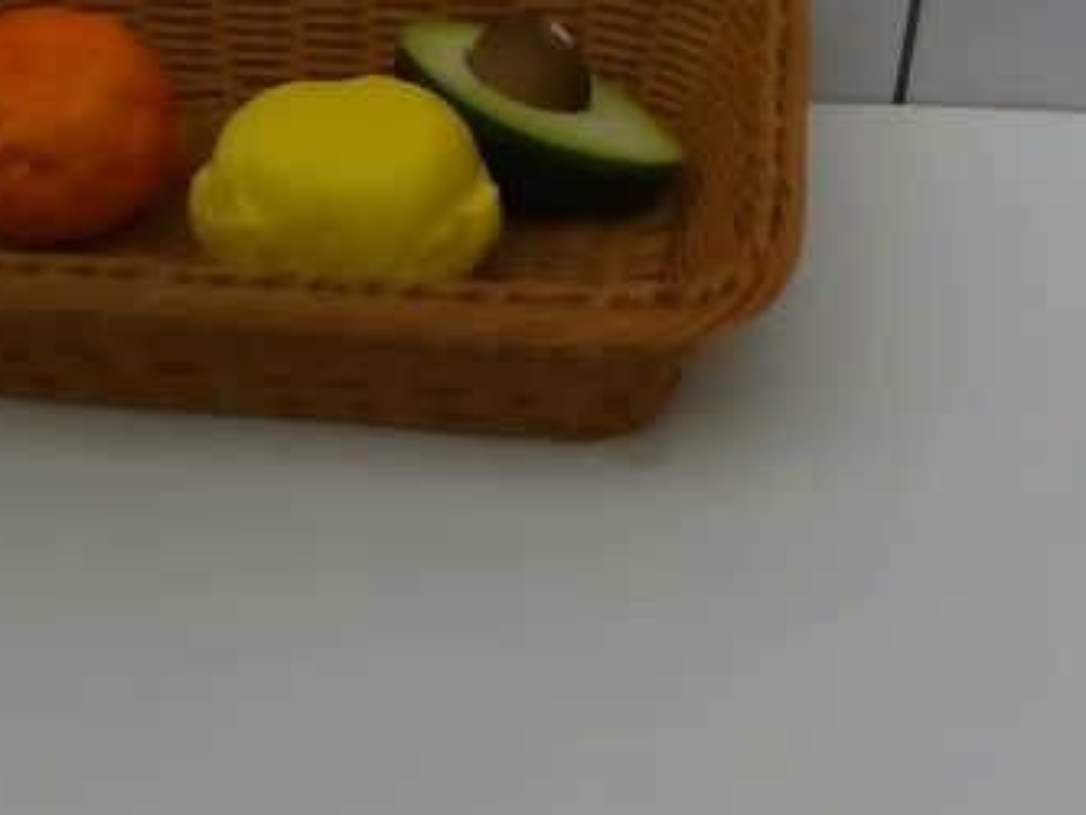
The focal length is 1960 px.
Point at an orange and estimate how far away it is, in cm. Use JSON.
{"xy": [53, 118], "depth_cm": 56.4}
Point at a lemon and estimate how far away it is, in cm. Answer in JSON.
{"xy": [337, 174], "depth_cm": 53.1}
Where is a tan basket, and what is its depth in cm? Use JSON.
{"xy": [575, 330], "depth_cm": 48.7}
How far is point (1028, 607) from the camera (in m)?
0.501
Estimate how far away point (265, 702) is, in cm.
49.4
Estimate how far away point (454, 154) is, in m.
0.543
